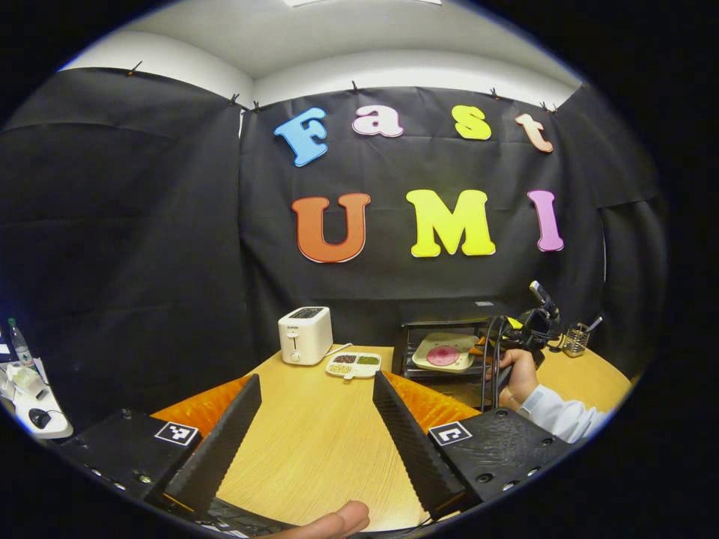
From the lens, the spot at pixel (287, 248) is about 91 centimetres away.
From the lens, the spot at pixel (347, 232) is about 91 centimetres away.
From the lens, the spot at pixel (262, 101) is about 96 centimetres away.
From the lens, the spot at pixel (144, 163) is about 45 centimetres away.
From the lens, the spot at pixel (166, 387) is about 50 centimetres away.
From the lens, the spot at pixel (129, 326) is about 43 centimetres away.
